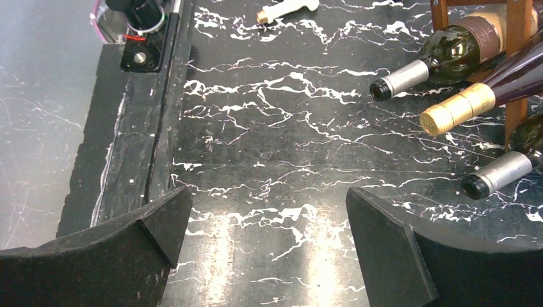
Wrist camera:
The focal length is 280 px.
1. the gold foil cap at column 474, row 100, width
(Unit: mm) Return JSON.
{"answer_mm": 27}
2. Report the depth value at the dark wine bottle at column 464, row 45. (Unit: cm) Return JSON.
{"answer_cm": 33.3}
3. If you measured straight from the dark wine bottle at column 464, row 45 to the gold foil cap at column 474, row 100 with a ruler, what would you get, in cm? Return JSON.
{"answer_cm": 11.4}
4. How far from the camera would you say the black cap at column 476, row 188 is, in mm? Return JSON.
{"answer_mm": 300}
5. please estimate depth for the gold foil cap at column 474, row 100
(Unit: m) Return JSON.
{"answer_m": 0.263}
